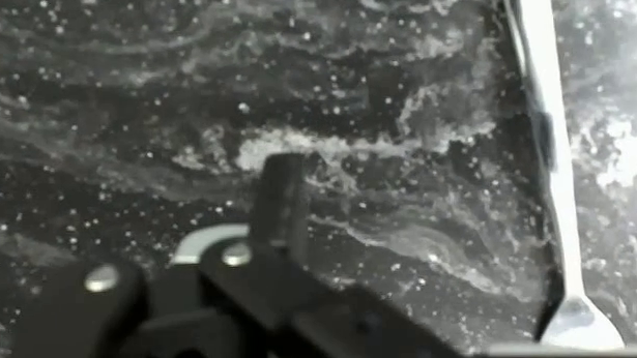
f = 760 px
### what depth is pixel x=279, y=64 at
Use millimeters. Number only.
194

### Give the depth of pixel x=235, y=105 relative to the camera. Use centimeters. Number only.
19.6

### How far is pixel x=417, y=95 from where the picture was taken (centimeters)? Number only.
19.6

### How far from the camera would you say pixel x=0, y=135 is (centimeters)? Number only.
19.8

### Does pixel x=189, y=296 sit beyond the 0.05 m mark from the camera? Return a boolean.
true

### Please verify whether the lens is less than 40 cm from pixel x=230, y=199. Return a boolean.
true

